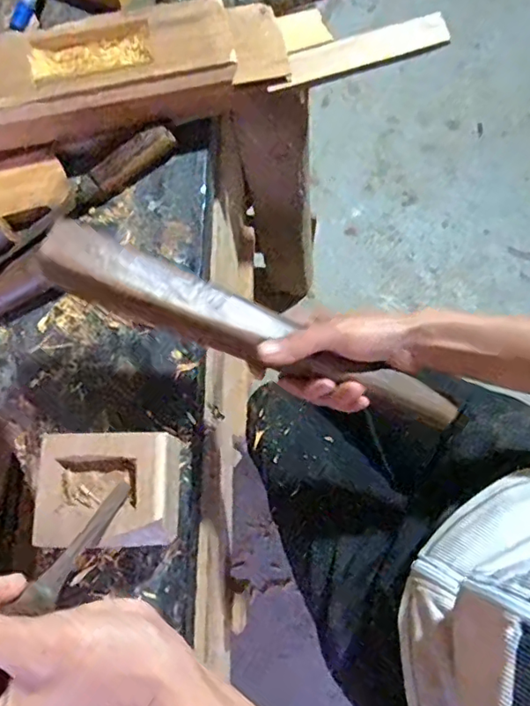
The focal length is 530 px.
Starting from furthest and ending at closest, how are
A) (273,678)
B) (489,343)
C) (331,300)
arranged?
(331,300), (273,678), (489,343)

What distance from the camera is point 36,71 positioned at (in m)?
0.484

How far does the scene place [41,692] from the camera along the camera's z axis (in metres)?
0.228

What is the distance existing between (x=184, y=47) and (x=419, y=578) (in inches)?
19.40

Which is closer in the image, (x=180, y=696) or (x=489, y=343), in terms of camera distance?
(x=180, y=696)

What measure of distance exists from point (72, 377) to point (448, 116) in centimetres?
117.6

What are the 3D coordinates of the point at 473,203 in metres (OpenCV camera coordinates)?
(0.488, -0.350, 1.249)

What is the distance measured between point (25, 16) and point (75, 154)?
206mm

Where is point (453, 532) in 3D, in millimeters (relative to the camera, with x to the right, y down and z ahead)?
(145, 137, 408)

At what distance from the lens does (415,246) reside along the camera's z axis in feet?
4.013

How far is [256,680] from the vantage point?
0.655m

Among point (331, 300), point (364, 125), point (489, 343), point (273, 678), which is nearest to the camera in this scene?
point (489, 343)

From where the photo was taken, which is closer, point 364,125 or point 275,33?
point 275,33

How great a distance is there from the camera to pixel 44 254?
1.220 feet

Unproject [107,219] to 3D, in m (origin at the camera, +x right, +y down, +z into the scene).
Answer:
(-0.156, -0.132, 0.528)

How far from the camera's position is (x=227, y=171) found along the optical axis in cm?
74.9

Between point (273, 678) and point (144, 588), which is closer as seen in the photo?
point (144, 588)

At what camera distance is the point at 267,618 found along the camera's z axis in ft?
2.260

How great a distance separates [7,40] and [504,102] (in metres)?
1.219

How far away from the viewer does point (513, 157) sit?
4.284 ft

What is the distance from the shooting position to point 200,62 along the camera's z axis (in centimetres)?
48.0

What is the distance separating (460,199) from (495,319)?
98.3 cm

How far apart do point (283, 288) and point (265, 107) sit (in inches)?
19.48
